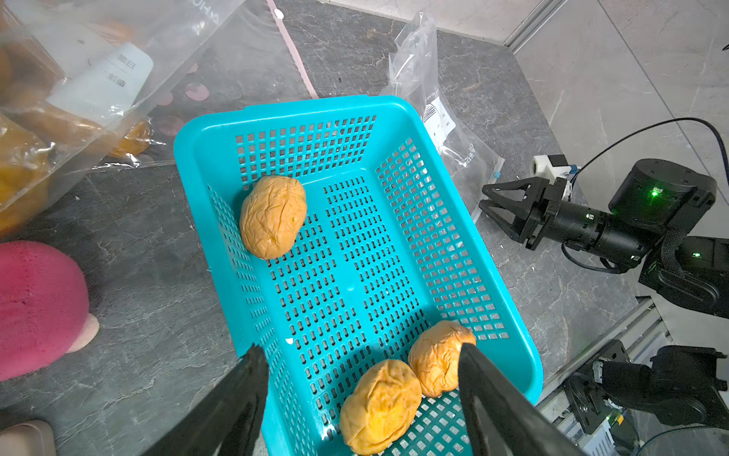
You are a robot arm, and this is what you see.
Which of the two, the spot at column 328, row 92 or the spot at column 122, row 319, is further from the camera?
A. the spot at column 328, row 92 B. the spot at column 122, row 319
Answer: A.
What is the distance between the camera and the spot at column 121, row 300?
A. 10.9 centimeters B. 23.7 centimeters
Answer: B.
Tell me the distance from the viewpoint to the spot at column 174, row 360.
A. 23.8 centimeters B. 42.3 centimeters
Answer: A.
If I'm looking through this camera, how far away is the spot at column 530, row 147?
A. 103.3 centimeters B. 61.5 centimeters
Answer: B.
